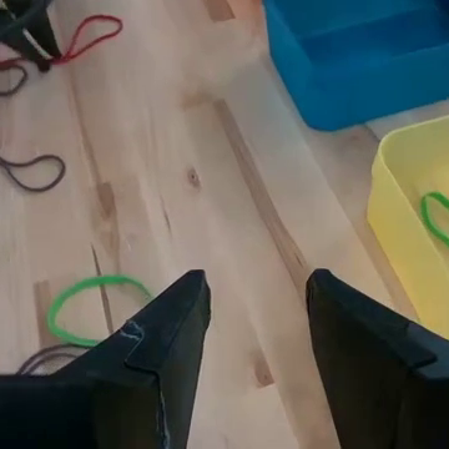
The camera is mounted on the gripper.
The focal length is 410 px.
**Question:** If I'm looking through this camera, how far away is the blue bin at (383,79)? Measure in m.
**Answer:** 0.276

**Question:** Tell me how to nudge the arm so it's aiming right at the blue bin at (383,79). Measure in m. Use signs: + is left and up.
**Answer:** [-0.097, +0.050]

